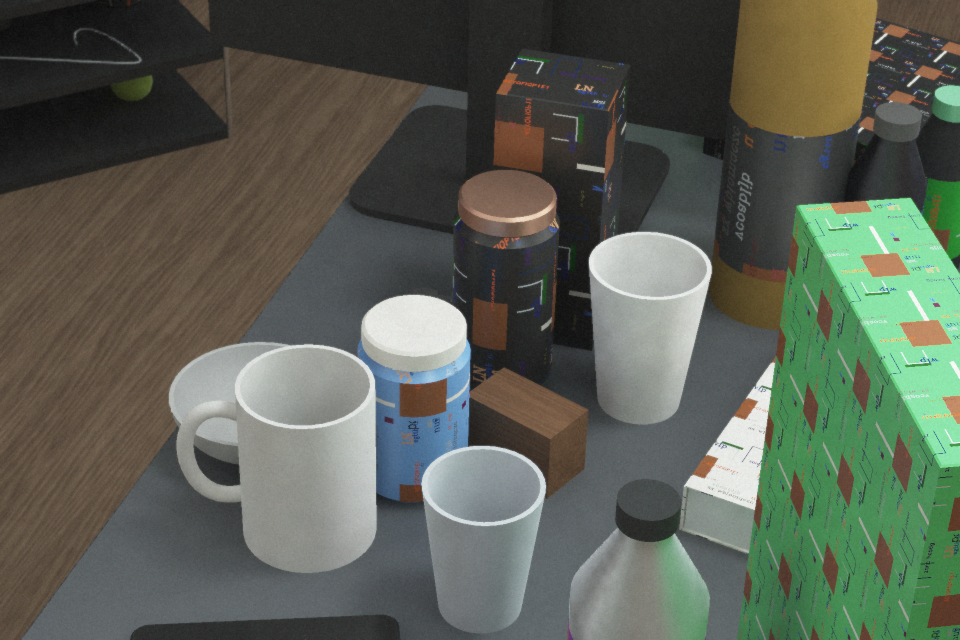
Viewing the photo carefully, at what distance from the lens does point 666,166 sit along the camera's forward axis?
1.535 meters

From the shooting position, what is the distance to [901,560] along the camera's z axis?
0.829 m

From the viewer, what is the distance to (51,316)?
2.644m

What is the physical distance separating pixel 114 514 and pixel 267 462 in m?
0.135

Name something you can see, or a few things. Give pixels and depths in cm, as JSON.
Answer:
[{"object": "mug", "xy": [295, 467], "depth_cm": 111.1}]

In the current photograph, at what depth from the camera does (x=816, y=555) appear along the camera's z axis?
3.103 feet

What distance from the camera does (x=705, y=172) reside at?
1547mm

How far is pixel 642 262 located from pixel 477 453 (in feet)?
0.750

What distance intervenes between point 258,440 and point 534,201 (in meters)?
0.248

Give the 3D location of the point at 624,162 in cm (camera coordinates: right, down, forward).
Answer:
(11.3, -12.3, 153.7)

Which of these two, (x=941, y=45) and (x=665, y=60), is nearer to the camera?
(x=665, y=60)

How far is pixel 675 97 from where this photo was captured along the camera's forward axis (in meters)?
1.430

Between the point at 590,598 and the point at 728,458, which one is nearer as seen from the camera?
the point at 590,598

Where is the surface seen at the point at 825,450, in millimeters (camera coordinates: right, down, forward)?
(162, 61, 920)

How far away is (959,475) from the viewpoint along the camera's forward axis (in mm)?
782

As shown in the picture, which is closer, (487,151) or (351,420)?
(351,420)

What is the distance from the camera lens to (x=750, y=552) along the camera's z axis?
1.062 metres

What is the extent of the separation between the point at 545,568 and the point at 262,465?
18.1cm
